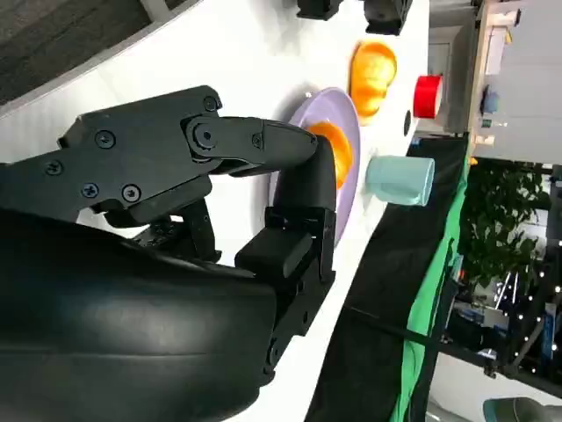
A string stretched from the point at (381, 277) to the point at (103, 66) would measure 962 mm.
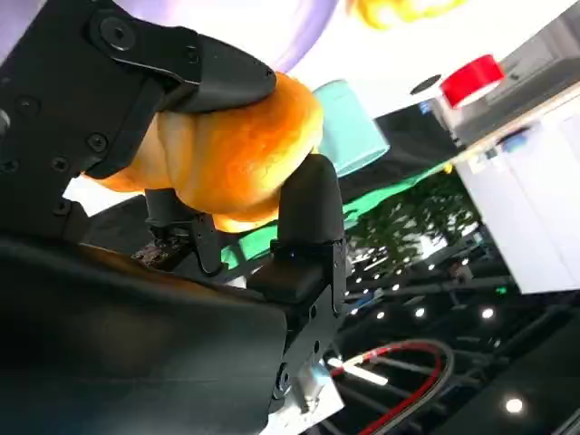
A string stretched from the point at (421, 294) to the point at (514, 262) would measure 3522 mm.
